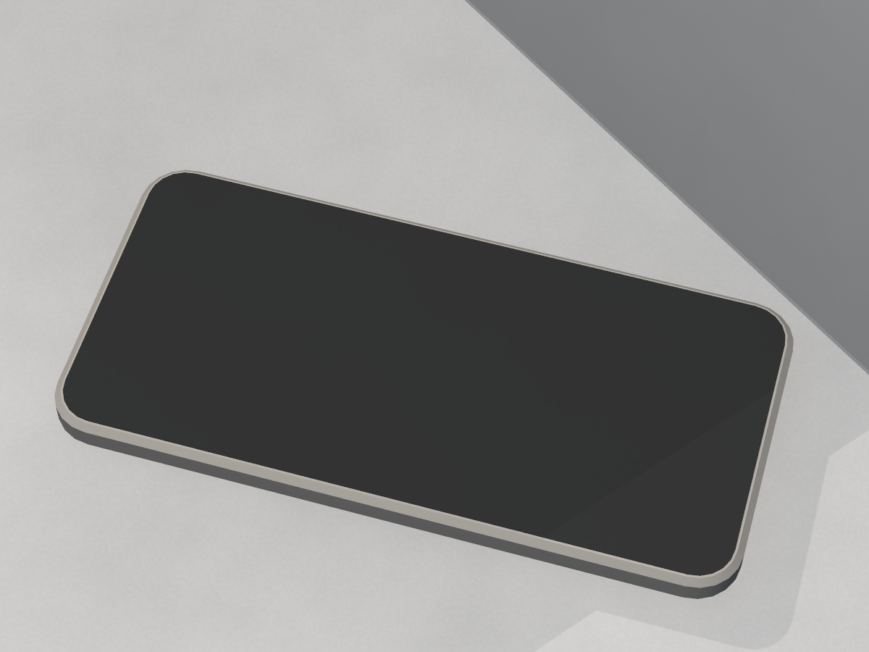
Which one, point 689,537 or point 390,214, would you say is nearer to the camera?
point 689,537

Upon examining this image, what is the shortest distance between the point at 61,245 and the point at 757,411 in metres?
0.164

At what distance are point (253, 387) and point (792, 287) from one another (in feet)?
1.921

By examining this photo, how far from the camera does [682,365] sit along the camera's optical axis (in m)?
0.497

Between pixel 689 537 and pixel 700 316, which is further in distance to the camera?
pixel 700 316

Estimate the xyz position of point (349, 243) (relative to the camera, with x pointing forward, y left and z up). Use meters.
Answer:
(0.515, 0.019, 0.019)

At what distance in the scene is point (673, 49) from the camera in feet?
3.323

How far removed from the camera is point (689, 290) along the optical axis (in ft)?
1.666

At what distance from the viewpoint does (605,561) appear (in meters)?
0.471

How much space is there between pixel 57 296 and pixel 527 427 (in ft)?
0.370

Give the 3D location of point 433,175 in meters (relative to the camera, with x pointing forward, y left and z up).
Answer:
(0.536, 0.000, 0.035)

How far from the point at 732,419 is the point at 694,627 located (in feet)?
0.155

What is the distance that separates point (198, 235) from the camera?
515 mm

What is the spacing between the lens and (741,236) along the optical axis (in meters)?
1.054

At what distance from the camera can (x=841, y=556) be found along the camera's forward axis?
1.575 ft

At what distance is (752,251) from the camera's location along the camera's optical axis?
1054mm

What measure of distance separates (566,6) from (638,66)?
0.050 meters

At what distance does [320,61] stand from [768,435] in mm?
149

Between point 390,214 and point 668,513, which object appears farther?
point 390,214

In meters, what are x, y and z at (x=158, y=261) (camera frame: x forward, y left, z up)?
(0.511, 0.062, 0.015)

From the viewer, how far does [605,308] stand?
1.657 ft
